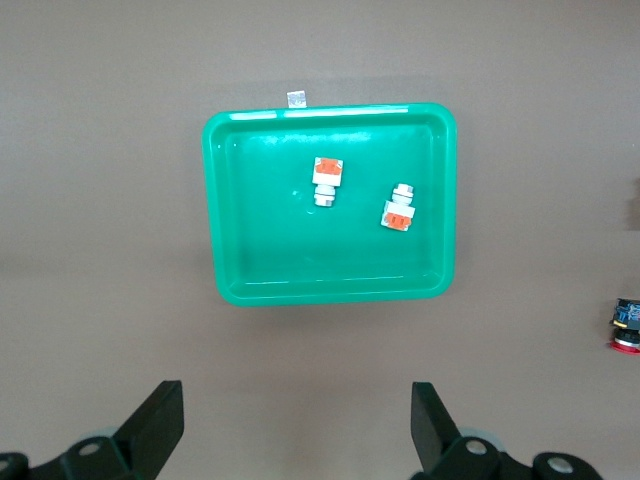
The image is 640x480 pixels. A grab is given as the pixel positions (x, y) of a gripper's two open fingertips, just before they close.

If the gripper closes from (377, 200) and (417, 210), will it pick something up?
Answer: Yes

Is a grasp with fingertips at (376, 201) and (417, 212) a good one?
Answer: Yes

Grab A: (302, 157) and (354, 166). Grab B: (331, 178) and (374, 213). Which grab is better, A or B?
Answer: A

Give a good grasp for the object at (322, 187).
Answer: [[305, 179], [345, 184]]

